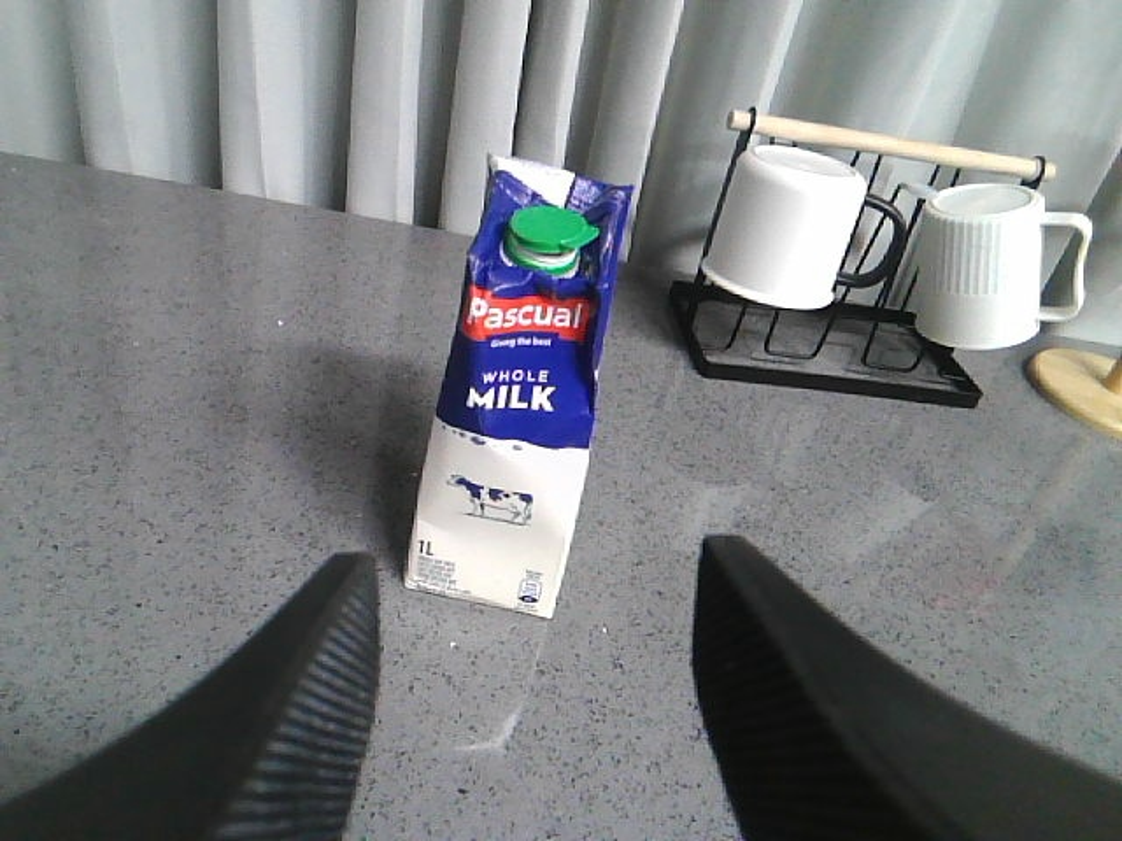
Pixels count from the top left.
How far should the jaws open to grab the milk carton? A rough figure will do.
Approx. 6 centimeters
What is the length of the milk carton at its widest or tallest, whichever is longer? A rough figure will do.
Approx. 21 centimeters
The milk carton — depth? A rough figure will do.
Approx. 35 centimeters
